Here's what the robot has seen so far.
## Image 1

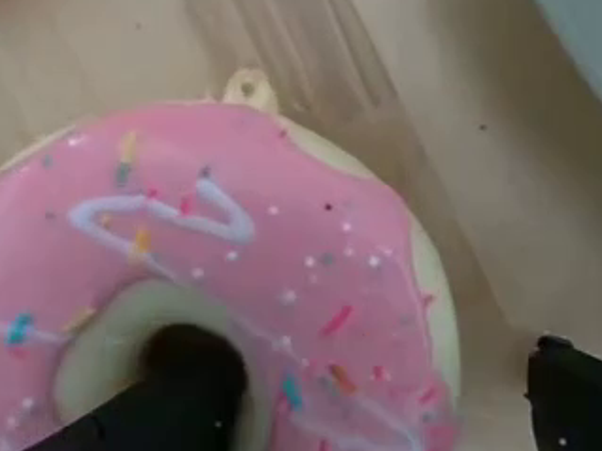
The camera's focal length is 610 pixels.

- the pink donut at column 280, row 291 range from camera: 8.4 centimetres
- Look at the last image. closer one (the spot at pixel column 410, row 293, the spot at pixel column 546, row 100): The spot at pixel column 410, row 293
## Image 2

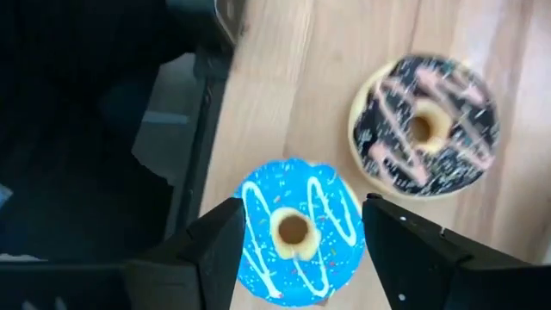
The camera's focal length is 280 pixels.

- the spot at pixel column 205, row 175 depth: 18.0 centimetres
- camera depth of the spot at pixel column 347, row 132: 17.7 centimetres
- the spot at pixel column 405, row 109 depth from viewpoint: 15.0 centimetres
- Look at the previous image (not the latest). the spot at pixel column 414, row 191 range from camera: 10.8 centimetres
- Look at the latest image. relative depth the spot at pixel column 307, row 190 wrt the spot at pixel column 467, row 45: -2.5 centimetres
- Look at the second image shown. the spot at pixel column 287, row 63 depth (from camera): 17.9 centimetres
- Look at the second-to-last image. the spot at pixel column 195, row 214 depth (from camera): 8.4 centimetres
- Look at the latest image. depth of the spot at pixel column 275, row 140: 17.8 centimetres
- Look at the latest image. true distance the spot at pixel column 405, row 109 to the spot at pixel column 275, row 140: 7.7 centimetres
